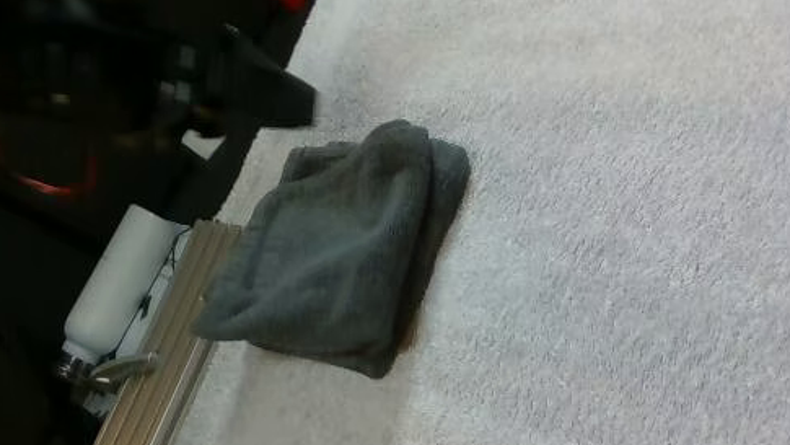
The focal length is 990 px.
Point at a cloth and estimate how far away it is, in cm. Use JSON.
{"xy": [326, 274], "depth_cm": 59.0}
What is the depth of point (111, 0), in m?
0.466
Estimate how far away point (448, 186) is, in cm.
60.4
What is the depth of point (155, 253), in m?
1.281
